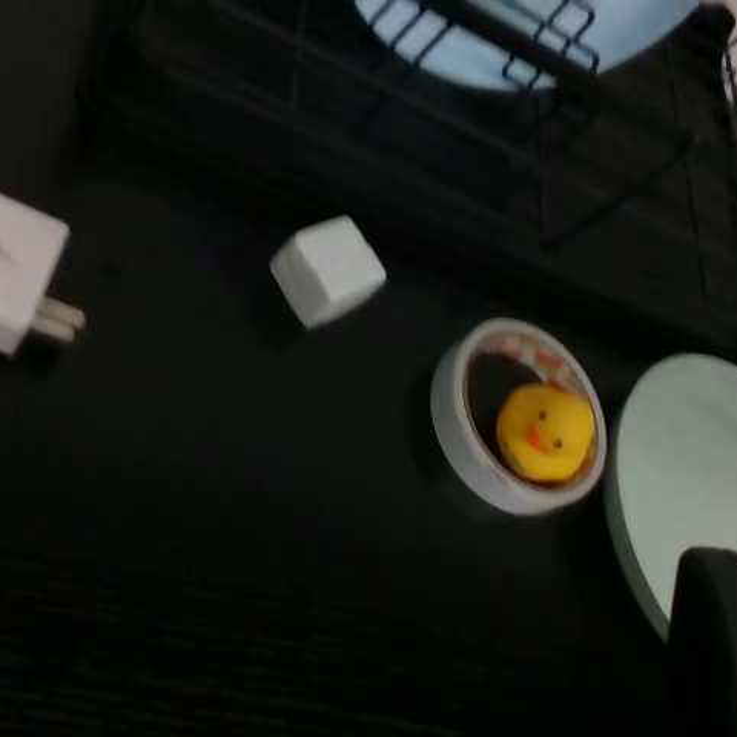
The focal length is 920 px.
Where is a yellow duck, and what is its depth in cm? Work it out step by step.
Position in the image: (547, 426)
Opposite edges: (498, 418), (589, 451)
Apparent size = √((589 - 498)² + (451 - 418)²) = 97 px
True size ≈ 4.6 cm
Distance from the camera = focal length × true size / apparent size = 920 × 4.6 / 97 = 43.6 cm
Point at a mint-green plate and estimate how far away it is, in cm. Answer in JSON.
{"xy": [717, 467], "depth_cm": 53.5}
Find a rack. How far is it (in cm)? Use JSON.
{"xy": [634, 249], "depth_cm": 54.9}
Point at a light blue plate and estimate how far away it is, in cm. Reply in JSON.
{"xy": [625, 26], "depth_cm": 47.3}
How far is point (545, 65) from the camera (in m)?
0.359
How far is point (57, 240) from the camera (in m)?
0.324
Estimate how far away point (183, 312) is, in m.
0.374
